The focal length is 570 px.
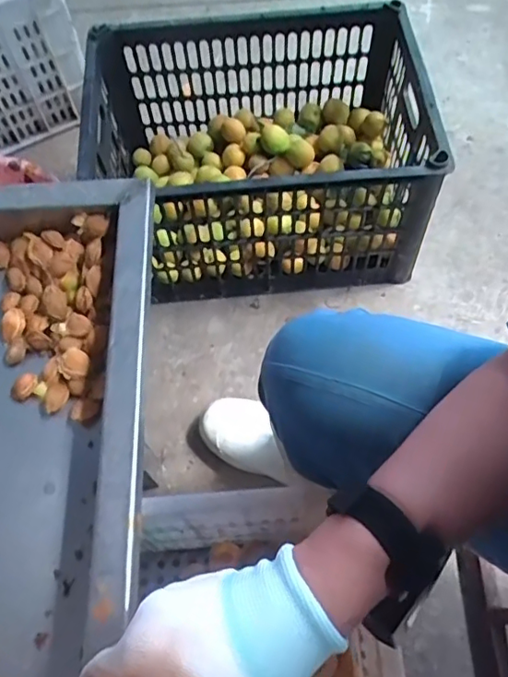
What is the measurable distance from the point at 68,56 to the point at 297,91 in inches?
16.43

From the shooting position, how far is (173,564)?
2.555 ft

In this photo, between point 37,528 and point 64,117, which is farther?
point 64,117

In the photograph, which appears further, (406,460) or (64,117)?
(64,117)

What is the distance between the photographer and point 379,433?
381 millimetres

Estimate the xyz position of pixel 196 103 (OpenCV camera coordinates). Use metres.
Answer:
(-0.100, -0.412, 1.007)

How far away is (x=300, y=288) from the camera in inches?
37.89

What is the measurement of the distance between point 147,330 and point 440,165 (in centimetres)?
49.4

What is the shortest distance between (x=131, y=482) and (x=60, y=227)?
26.3 cm

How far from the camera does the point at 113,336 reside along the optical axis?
16.96 inches

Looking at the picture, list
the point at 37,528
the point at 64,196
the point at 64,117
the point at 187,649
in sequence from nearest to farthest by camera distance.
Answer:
1. the point at 187,649
2. the point at 37,528
3. the point at 64,196
4. the point at 64,117

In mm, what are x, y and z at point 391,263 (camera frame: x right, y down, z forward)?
(222, -121, 925)

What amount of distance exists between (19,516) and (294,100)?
837mm

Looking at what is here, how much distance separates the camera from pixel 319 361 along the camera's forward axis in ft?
1.271

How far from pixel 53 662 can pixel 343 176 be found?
1.963 feet

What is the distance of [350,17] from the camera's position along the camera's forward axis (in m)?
0.869

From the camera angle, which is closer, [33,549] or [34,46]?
[33,549]

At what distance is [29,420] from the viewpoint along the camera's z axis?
45.4 centimetres

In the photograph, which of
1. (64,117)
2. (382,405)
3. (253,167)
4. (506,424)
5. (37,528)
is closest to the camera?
(506,424)

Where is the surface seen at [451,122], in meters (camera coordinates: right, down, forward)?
(0.367, -0.402, 1.062)

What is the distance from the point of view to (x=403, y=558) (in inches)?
11.89

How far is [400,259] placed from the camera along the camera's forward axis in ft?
3.002

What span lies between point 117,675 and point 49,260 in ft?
1.126
